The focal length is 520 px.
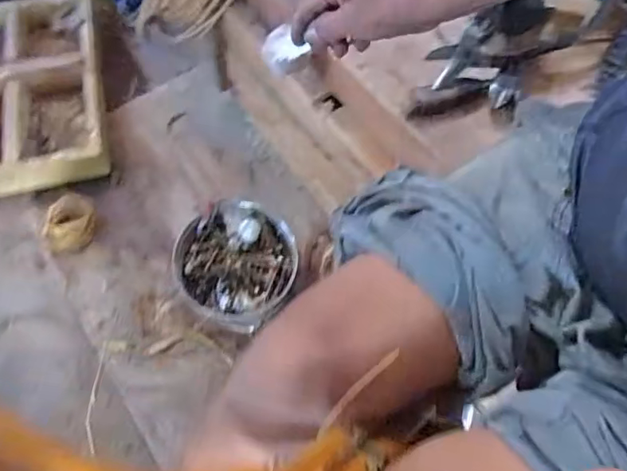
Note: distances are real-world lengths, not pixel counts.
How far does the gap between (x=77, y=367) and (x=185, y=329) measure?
159mm

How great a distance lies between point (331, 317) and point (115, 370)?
46.0cm

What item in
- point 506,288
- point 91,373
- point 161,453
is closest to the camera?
point 506,288

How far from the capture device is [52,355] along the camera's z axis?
716 mm

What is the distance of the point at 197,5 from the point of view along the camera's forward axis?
69.2cm

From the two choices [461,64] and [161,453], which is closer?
[461,64]

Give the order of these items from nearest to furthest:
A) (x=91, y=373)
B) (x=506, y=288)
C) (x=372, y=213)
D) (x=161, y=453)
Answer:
(x=506, y=288)
(x=372, y=213)
(x=161, y=453)
(x=91, y=373)

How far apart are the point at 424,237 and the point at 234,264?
1.437ft

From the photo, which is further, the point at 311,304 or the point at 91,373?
the point at 91,373

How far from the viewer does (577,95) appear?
57.8 cm

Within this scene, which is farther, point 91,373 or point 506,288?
point 91,373

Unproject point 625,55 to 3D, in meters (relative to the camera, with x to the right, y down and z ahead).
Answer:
(0.336, -0.194, 0.586)

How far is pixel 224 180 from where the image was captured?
33.32 inches

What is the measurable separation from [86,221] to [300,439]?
1.750 ft

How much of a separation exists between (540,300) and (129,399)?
0.551 metres

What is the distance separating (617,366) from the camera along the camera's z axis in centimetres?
32.1

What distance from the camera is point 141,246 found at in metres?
0.787

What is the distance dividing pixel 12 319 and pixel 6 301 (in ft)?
0.096

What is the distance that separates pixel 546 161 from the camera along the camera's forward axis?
1.239 feet

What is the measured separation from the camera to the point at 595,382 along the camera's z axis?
1.078 ft

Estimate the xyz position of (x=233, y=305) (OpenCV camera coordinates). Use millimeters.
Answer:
(-115, 101, 749)

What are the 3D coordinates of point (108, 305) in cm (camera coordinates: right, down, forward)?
(-29.7, 10.2, 74.6)

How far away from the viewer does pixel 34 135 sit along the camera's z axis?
873mm
